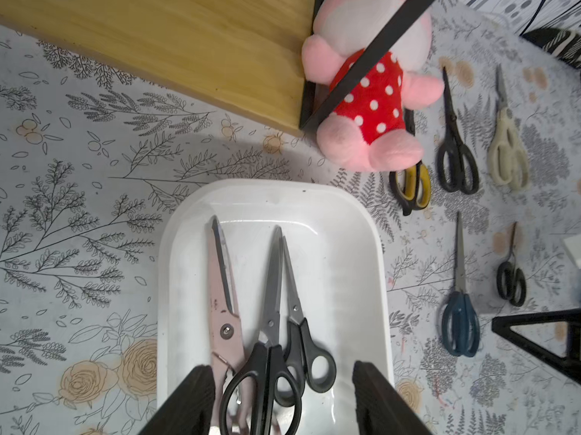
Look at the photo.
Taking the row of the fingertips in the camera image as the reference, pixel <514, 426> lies below it.
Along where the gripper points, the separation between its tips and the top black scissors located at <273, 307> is 11.3 cm.
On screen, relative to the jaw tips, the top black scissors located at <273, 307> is higher.
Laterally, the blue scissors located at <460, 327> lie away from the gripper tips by 22.5 cm right.
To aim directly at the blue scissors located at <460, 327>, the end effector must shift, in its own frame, down.
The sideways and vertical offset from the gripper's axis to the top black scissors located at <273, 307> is 0.6 cm left and 7.4 cm down.
